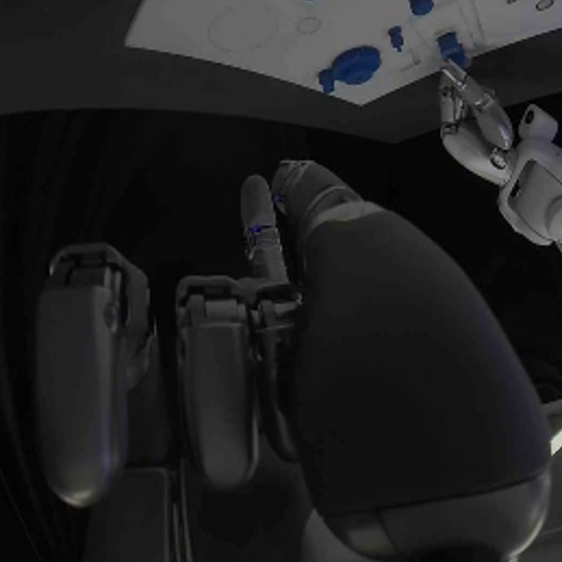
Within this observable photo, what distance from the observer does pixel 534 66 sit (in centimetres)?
32.5

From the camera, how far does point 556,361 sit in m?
0.862

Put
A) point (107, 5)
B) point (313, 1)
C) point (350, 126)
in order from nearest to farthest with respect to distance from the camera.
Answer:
point (107, 5) → point (313, 1) → point (350, 126)

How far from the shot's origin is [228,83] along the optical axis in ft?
1.058

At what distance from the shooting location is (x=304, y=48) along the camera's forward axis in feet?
0.886

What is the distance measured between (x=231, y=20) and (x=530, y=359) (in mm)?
1366

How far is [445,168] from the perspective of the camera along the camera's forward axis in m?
0.927

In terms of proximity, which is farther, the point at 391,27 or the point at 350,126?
the point at 350,126

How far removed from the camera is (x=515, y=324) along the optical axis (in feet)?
3.008

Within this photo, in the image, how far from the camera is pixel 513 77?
376 mm

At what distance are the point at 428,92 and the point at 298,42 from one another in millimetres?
329

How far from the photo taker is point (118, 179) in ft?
2.270

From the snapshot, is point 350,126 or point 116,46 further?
point 350,126

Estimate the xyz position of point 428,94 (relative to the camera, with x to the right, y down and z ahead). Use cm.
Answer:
(27.5, -28.5, 45.7)

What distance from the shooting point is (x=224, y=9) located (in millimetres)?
193

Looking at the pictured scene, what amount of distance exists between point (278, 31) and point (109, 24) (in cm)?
15.2

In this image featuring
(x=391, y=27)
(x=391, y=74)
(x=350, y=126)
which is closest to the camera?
(x=391, y=27)

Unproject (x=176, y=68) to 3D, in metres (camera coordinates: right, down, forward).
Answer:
(-0.116, -0.174, 0.266)

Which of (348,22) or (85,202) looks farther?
(85,202)

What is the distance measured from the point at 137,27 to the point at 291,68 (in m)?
0.183

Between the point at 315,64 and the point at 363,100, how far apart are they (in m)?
0.176

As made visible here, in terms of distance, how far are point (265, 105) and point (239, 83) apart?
9.0 cm

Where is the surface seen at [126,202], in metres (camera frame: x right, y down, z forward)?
(-0.403, -0.152, 0.695)
